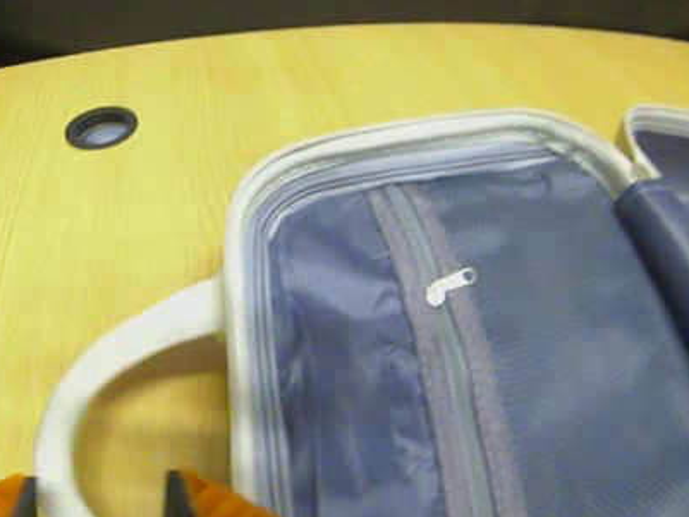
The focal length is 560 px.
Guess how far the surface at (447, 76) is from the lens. About 38.6 centimeters.
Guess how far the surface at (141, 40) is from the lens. About 38.8 centimeters.
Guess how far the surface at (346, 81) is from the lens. About 36.3 centimeters.
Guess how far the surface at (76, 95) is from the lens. About 32.9 centimeters.
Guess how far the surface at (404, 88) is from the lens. About 36.6 centimeters.
